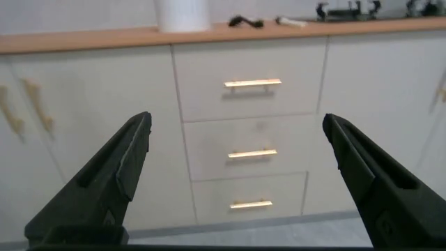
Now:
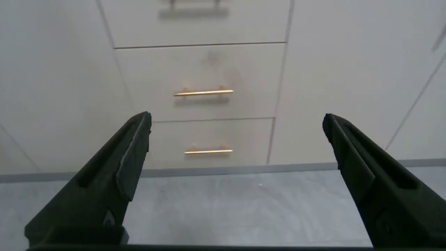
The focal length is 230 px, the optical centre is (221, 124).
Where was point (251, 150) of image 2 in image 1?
[287, 202]
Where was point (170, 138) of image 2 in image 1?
[216, 194]
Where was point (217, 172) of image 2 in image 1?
[255, 225]
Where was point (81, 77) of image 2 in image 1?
[153, 144]
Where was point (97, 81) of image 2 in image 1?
[166, 147]
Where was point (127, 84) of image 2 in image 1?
[190, 149]
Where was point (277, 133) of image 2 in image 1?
[310, 185]
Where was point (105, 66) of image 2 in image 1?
[175, 136]
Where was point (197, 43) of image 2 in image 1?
[251, 116]
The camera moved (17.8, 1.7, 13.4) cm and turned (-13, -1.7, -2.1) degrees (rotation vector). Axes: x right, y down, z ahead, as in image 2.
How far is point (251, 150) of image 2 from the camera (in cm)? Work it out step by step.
In image 1: (287, 202)
Lens distortion: small
With the camera's turn undone = (287, 202) rotated by (13, 1.7, 2.1) degrees = (289, 150)
Shift in x = 289 - 251 = 38 px
Pixels from centre = 289 - 221 = 68 px
Depth = (focal length * move right - pixels from centre * move ahead) / shift = (230 * 17.8 - 68 * 13.4) / 38 = (4094 - 911.2) / 38 = 3182.8 / 38 = 83.8 cm
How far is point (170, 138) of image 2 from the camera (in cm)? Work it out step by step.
In image 1: (216, 194)
Lens distortion: small
With the camera's turn undone = (216, 194) rotated by (13, 1.7, 2.1) degrees = (221, 140)
Shift in x = 221 - 170 = 51 px
Pixels from centre = 221 - 221 = 0 px
Depth = (focal length * move right - pixels from centre * move ahead) / shift = (230 * 17.8 - 0 * 13.4) / 51 = (4094 - 0) / 51 = 4094 / 51 = 80.3 cm
